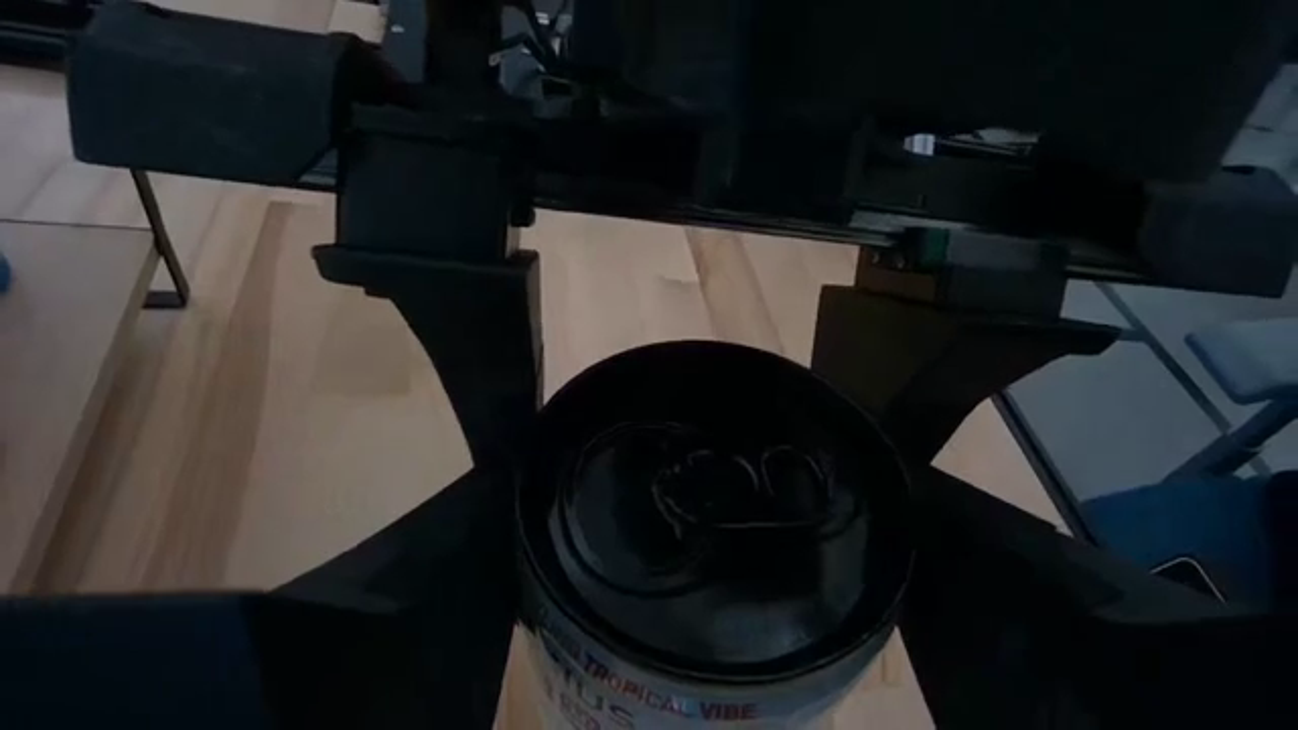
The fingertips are 19.8 centimetres off the floor.
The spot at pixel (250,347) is 0.0 centimetres above the floor.
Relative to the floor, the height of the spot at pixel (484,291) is 22.1 centimetres.
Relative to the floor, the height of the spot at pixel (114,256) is 4.5 centimetres.
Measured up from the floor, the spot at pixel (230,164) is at 23.2 centimetres.
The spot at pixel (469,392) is 20.1 centimetres above the floor.
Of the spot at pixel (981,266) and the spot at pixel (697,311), the spot at pixel (981,266) is higher.
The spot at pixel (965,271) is 23.2 centimetres above the floor.
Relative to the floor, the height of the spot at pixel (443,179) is 23.1 centimetres.
